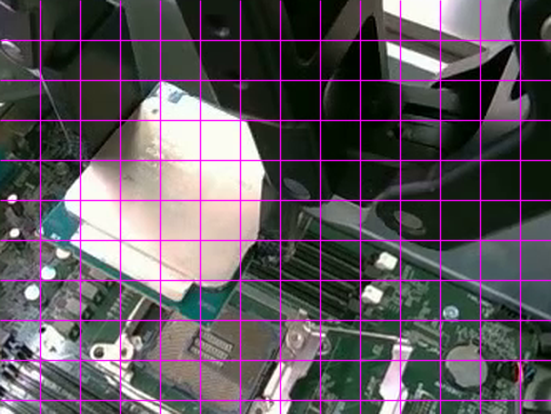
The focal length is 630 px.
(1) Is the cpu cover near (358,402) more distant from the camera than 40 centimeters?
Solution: no
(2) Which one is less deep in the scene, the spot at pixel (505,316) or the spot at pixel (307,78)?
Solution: spot at pixel (307,78)
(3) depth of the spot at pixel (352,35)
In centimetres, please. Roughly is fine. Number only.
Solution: 10
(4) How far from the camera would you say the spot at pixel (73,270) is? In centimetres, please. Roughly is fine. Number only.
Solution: 33
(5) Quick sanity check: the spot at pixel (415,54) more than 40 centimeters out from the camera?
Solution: no
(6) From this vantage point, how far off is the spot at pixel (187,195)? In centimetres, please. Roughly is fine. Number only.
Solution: 14
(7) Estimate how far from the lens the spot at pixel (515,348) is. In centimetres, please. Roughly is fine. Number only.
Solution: 33
